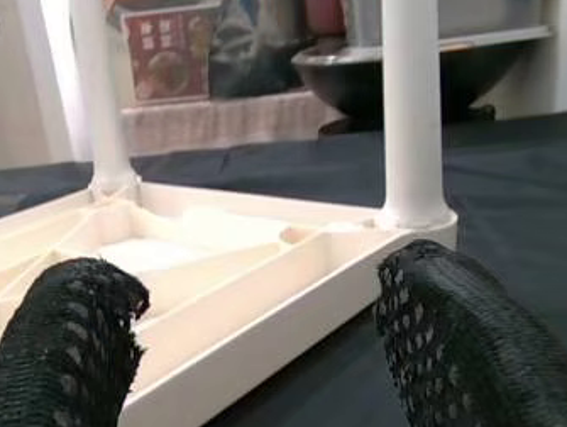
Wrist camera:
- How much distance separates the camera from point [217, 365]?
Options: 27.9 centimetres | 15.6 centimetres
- 27.9 centimetres
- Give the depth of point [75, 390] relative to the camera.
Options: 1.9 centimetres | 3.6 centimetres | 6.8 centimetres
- 6.8 centimetres
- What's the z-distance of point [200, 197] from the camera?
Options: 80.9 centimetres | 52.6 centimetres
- 52.6 centimetres
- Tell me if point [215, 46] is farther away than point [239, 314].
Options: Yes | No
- Yes
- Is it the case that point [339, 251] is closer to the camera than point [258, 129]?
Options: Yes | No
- Yes
